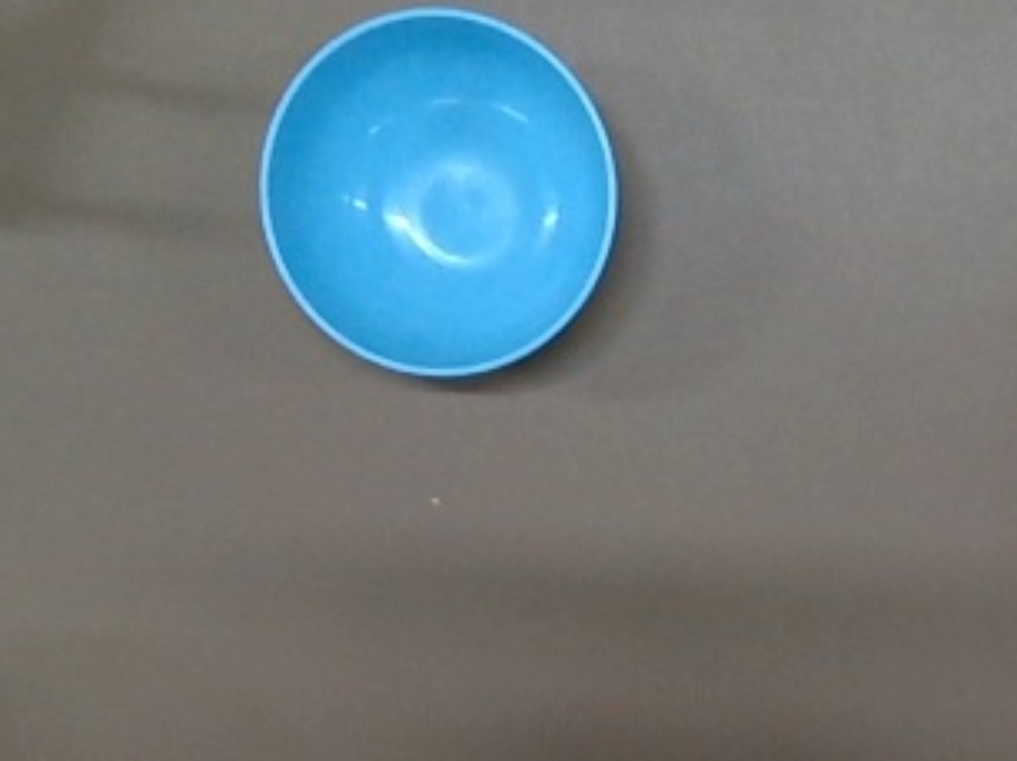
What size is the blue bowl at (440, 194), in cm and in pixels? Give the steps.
Real size ≈ 13.7 cm
Edges: (440, 11), (440, 380)
Size in pixels = 380 − 11 = 369 px
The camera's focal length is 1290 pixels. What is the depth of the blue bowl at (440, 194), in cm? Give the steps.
Distance from the camera = focal length × real size ÷ size in pixels = 1290 × 13.7 ÷ 369 = 47.9 cm
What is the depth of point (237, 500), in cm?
55.5
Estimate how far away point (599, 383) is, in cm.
54.1
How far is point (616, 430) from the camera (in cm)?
54.4
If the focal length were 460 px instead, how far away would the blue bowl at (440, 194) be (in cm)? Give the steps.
Distance from the camera = focal length × real size ÷ size in pixels = 460 × 13.7 ÷ 369 = 17.1 cm
